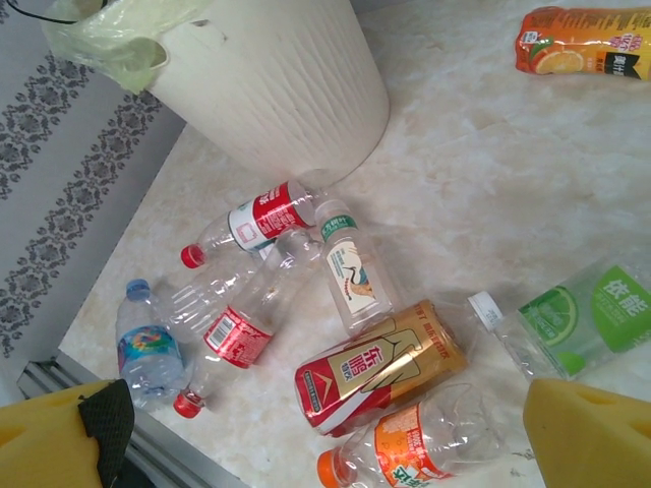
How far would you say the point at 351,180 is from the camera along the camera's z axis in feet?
1.69

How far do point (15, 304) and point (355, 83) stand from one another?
67.6 cm

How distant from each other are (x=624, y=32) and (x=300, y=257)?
1.226ft

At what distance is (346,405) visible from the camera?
322 mm

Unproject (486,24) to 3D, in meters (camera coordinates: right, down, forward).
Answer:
(0.211, -0.293, 0.519)

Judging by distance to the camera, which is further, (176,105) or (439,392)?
(176,105)

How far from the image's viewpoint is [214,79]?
0.37 meters

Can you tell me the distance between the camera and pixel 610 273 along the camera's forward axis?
10.89 inches

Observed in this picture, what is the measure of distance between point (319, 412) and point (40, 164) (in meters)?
0.67

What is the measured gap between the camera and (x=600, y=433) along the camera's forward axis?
69 mm

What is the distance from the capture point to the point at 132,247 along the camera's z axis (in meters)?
0.71

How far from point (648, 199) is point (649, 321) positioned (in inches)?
5.35

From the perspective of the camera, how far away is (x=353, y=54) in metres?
0.43

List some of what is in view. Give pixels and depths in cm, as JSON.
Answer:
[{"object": "red-label bottle", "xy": [267, 216], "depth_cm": 47.8}, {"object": "red-gold bottle", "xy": [381, 366], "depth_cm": 31.9}, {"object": "white-label bottle", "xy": [351, 275], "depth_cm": 37.9}, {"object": "orange-label bottle", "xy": [427, 442], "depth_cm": 28.2}, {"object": "blue-label bottle", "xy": [151, 341], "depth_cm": 47.9}, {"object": "orange juice bottle", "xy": [585, 41], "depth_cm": 37.4}]

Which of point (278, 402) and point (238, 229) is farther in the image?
point (238, 229)

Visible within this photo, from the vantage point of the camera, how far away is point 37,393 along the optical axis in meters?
0.66

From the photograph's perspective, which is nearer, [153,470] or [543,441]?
[543,441]

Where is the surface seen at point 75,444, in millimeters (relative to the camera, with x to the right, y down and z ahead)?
(-47, 37, 74)
